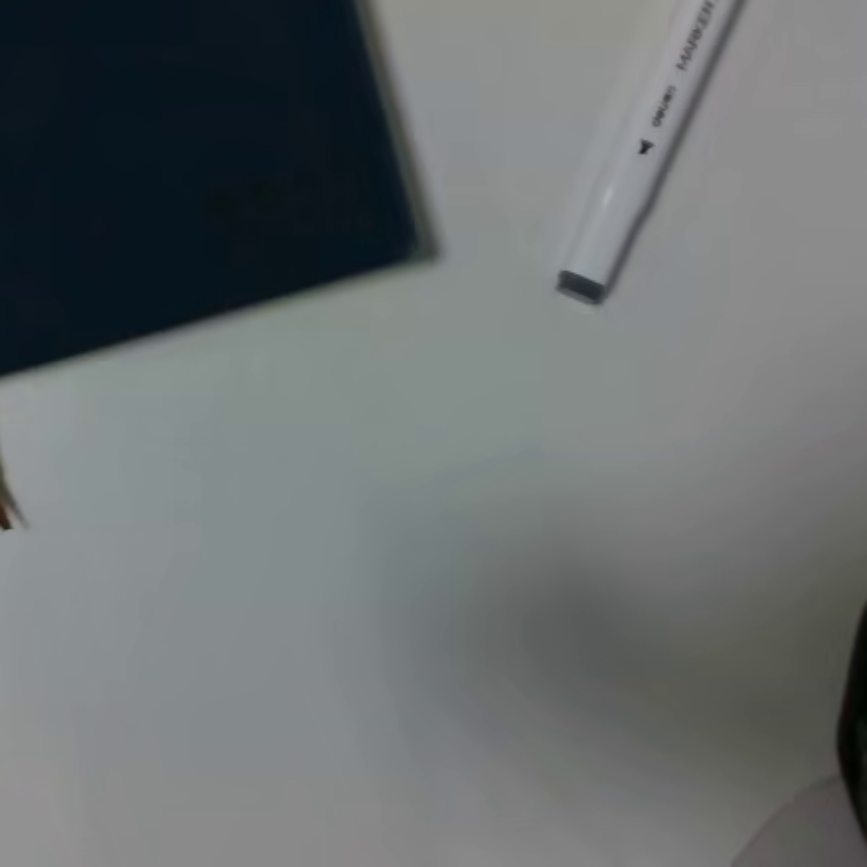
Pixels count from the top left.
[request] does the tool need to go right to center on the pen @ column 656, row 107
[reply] Yep
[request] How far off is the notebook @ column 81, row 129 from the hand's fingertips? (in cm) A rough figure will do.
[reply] 24 centimetres
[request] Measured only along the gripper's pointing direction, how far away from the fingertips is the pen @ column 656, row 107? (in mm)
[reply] 260 millimetres
